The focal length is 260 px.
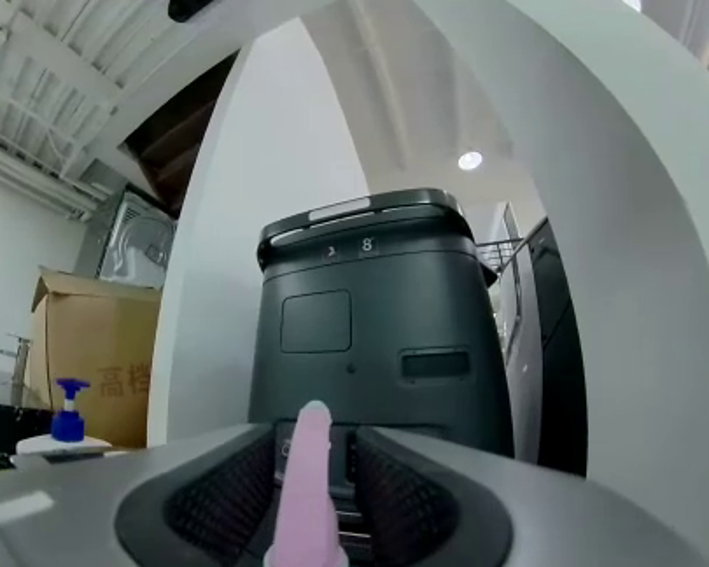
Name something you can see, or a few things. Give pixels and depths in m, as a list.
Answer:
- cardboard box (100, 356): 0.492 m
- dark grey machine (370, 314): 0.494 m

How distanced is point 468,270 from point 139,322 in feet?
2.91

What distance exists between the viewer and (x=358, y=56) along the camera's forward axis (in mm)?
3857

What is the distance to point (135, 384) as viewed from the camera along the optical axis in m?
0.57

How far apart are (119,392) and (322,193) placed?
1.48m

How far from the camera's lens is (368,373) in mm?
454

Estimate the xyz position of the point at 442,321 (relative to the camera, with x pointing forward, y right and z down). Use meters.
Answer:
(0.468, 0.157, 0.066)

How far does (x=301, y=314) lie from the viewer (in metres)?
0.54

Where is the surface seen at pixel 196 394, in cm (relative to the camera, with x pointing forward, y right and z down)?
(55.4, -38.9, 28.0)

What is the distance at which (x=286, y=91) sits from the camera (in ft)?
4.35

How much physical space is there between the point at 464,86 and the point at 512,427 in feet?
17.81

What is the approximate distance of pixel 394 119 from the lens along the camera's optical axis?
4893 millimetres

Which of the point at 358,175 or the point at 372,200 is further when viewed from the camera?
the point at 358,175

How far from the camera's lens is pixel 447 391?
420mm

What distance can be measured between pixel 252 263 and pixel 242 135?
51.4 centimetres

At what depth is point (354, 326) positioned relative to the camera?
49.3 centimetres

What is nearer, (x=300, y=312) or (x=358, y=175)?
(x=300, y=312)

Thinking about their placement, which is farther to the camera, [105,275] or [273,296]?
[105,275]
